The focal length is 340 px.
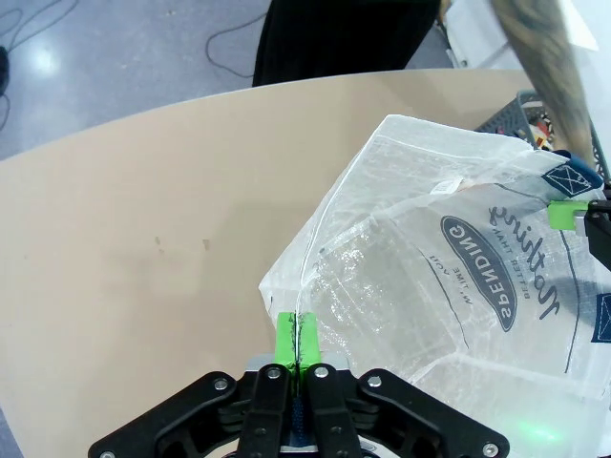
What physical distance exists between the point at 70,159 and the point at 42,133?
1334 millimetres

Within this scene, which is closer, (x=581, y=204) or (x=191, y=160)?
(x=581, y=204)

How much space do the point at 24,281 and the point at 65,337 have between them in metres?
0.10

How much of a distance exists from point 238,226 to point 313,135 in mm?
161

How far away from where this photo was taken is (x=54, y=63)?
1.25m

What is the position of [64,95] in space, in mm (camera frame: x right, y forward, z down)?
(-1200, 1247, -732)

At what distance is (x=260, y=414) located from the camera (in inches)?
3.33

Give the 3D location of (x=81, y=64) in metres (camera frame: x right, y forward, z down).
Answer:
(-1.161, 1.282, -0.918)

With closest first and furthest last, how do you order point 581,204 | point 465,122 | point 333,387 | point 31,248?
point 333,387, point 581,204, point 31,248, point 465,122

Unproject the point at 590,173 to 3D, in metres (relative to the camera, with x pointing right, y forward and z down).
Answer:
(0.199, 0.187, -0.053)

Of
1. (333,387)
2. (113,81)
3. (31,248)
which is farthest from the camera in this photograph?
(113,81)

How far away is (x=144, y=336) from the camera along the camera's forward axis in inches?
14.57

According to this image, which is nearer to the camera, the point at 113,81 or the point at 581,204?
the point at 581,204

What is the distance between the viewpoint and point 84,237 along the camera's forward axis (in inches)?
14.40

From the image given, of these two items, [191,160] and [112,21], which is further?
[112,21]

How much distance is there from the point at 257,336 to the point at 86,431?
0.879 ft

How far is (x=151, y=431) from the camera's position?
7.6cm

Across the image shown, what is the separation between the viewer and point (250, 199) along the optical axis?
421 millimetres

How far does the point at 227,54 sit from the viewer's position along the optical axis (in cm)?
144.6

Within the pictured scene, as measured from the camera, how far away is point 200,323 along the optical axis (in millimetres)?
388

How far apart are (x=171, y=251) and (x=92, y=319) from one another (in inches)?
5.28

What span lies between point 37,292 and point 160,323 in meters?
0.18

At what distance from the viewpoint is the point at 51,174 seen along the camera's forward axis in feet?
1.18
